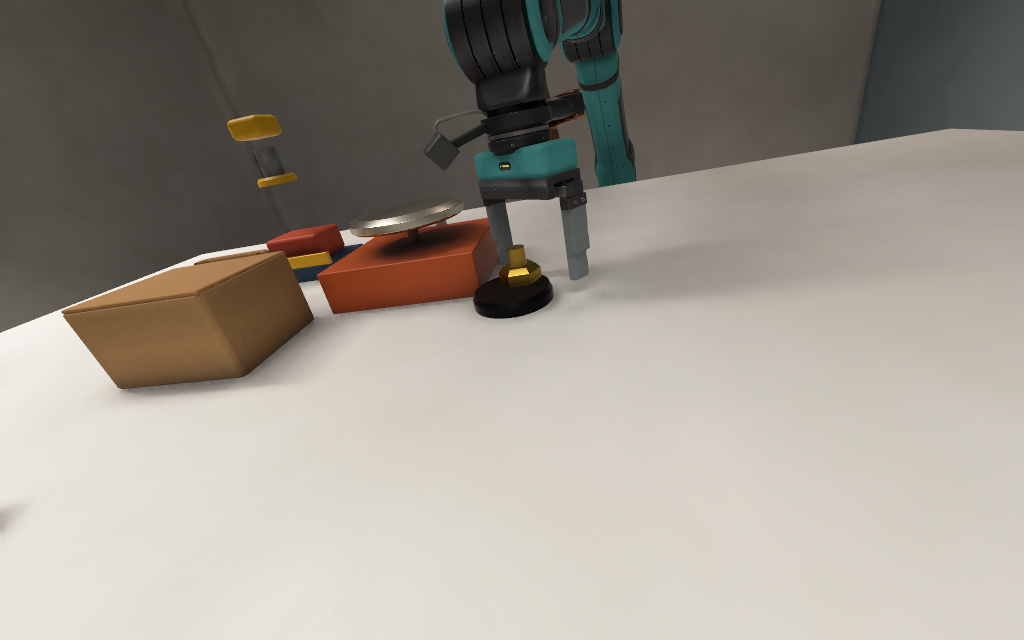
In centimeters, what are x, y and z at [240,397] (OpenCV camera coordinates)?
(-24.7, 7.0, 35.6)

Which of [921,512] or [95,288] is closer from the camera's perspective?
[921,512]

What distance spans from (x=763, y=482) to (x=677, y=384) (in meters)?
0.083

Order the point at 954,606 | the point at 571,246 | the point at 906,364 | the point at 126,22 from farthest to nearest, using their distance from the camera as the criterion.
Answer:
1. the point at 126,22
2. the point at 571,246
3. the point at 906,364
4. the point at 954,606

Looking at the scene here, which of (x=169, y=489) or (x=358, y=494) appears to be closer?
(x=358, y=494)

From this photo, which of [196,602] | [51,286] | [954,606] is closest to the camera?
[954,606]

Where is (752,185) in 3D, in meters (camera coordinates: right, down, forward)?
(0.433, -0.242, 0.705)

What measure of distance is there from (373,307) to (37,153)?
407.6cm

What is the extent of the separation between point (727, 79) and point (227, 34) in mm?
5137

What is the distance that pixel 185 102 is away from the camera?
3903mm

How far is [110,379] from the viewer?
448 mm

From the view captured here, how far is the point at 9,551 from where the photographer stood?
0.239 m

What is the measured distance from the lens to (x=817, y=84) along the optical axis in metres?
3.755

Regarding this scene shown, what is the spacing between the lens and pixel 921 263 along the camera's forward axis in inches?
13.69

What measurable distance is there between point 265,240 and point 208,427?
17.295ft

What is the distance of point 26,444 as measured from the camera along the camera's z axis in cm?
35.1

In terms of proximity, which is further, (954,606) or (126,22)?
(126,22)

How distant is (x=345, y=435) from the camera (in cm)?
28.0

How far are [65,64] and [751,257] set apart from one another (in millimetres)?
4842

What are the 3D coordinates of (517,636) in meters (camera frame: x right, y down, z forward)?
(0.002, 0.122, 0.151)

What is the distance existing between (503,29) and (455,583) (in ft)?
1.254

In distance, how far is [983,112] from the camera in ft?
8.875

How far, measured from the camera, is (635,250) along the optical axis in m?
0.513
